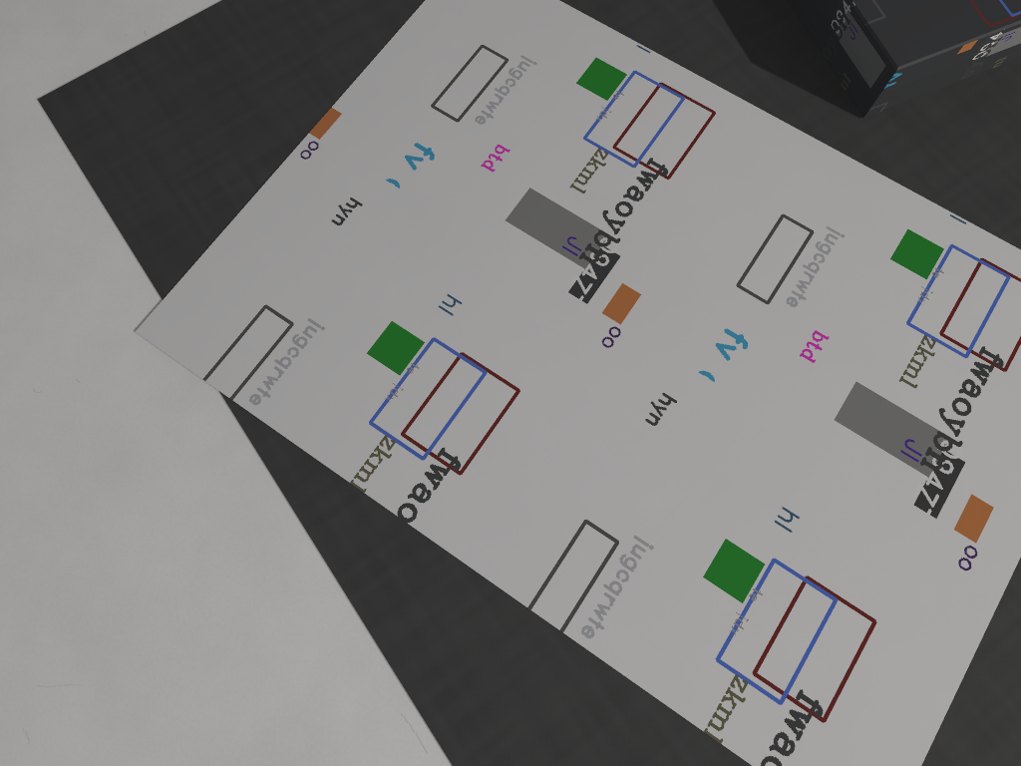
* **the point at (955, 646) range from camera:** 24.9 cm
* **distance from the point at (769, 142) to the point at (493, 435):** 15.9 cm
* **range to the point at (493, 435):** 27.0 cm
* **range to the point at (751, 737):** 24.1 cm
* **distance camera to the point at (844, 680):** 24.6 cm
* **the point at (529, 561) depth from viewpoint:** 25.7 cm
